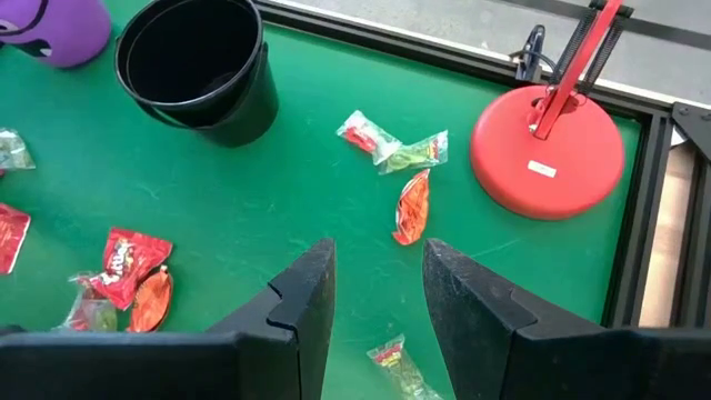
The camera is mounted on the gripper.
Does the extended centerline of the gripper come within 4 cm of the red-orange packet seen at column 413, row 205?

No

To center the gripper on the red candy packet seen at column 137, row 251, go left or right?

left

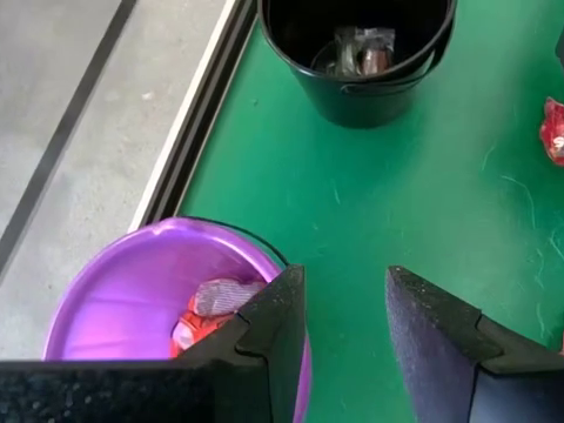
To center the gripper on the purple bowl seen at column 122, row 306, go left or right?

left

